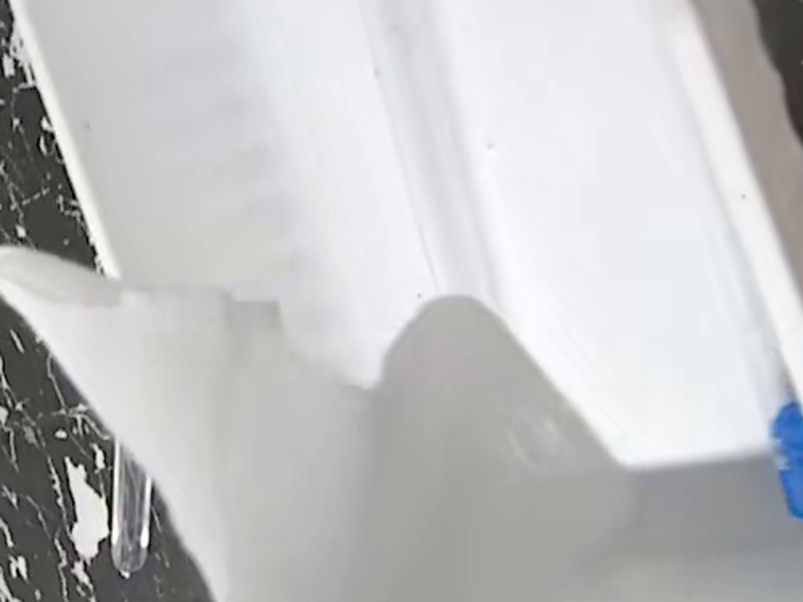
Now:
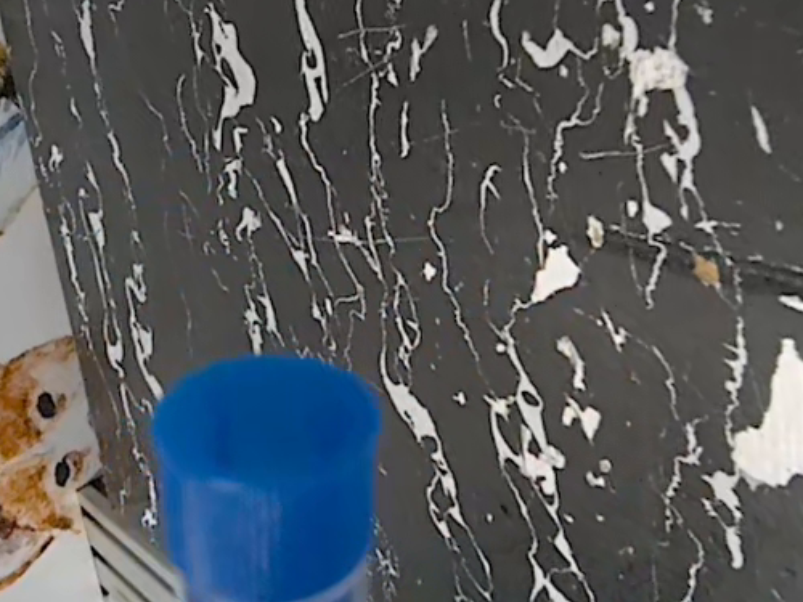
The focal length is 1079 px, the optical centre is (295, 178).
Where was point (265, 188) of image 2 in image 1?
out of view
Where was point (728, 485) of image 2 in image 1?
[83, 570]
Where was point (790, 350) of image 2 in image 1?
[72, 464]
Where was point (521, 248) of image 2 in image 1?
out of view
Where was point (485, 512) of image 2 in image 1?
out of view
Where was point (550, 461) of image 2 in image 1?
out of view
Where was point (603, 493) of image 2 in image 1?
out of view
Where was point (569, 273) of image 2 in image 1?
out of view
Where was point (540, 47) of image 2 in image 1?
out of view
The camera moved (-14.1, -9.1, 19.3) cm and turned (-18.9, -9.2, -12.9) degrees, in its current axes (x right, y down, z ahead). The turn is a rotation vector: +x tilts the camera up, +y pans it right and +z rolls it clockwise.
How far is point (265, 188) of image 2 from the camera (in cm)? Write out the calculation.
In image 1: out of view, so can't triangulate
Estimated depth ≈ 42.4 cm
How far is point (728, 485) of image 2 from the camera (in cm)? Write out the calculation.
In image 1: (83, 570)
Lens distortion: small, but non-square pixels can throw off triangulation
Estimated depth ≈ 28.2 cm
